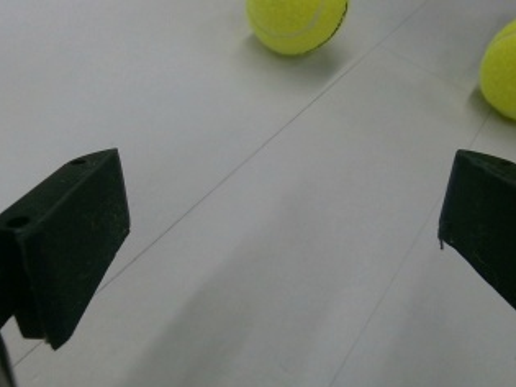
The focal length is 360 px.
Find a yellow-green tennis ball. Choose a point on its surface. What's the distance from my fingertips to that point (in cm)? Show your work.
Where the fingertips would meet: at (277, 181), depth ≈ 10.8 cm
Yellow-green tennis ball: at (294, 25), depth ≈ 20.7 cm
Ahead = object depth − fingertip depth = 20.7 − 10.8 = 9.9 cm
Right of the fingertips ≈ 1.4 cm
Down from the fingertips ≈ -9.5 cm
Distance = √(ahead² + right² + down²) = √(9.9² + 1.4² + (-9.5)²) = 13.8 cm
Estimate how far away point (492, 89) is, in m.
0.22
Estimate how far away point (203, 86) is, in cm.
21.9
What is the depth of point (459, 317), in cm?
15.3
